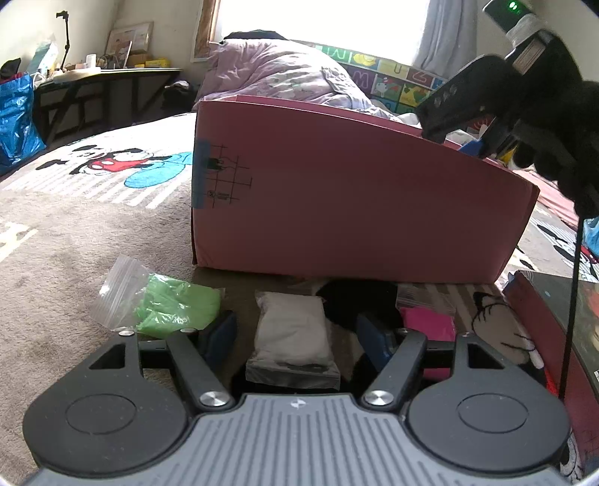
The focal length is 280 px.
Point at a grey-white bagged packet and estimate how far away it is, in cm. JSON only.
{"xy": [292, 332], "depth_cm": 13.3}
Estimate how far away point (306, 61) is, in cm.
104.2
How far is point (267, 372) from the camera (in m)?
0.116
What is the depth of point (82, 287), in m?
0.147
